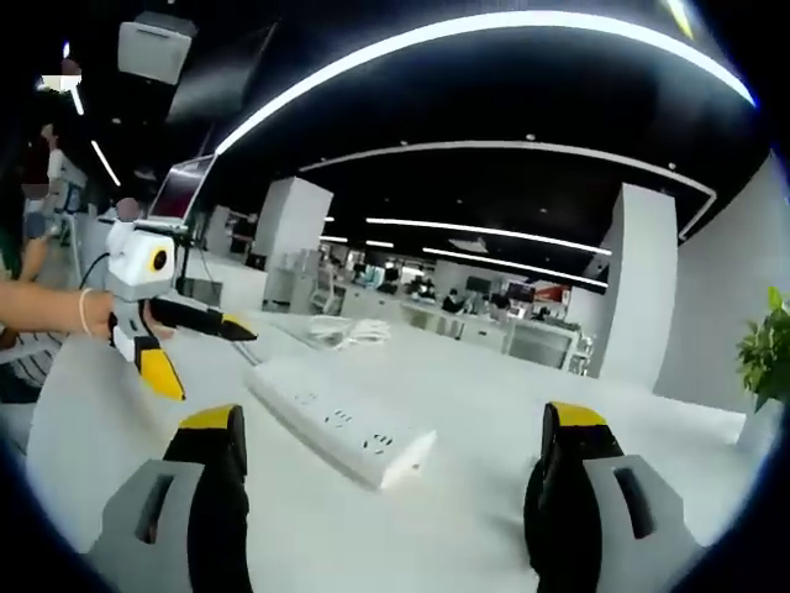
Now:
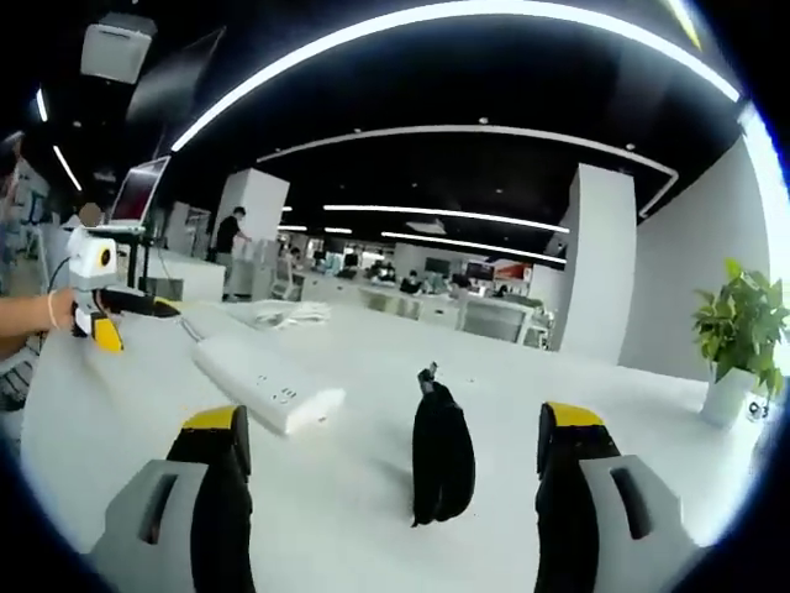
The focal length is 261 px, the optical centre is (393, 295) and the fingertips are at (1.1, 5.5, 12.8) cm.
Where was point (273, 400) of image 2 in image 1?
[364, 449]
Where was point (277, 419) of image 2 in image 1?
[369, 471]
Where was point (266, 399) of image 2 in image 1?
[352, 445]
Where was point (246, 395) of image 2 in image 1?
[316, 433]
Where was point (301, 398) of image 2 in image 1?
[399, 446]
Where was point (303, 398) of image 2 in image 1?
[401, 446]
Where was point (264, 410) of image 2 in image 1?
[346, 456]
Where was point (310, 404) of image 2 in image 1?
[407, 452]
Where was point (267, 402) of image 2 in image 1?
[354, 448]
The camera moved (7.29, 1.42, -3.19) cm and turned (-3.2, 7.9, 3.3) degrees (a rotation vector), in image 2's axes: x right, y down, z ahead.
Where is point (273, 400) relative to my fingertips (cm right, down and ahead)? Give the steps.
Match in image 1: (364, 449)
Lens distortion: too large to triangulate
Estimated depth ≈ 21.6 cm
Right of the camera ≈ -11.5 cm
Down from the camera ≈ 10.0 cm
Offset = (right, down, depth) - fingertips = (-11.5, 10.0, 21.6) - (1.1, 5.5, 12.8) = (-12.6, 4.5, 8.8) cm
Between the fingers? no
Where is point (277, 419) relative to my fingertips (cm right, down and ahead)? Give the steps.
Match in image 1: (369, 471)
Lens distortion: too large to triangulate
Estimated depth ≈ 20.3 cm
Right of the camera ≈ -10.7 cm
Down from the camera ≈ 11.3 cm
Offset = (right, down, depth) - fingertips = (-10.7, 11.3, 20.3) - (1.1, 5.5, 12.8) = (-11.8, 5.8, 7.5) cm
Between the fingers? no
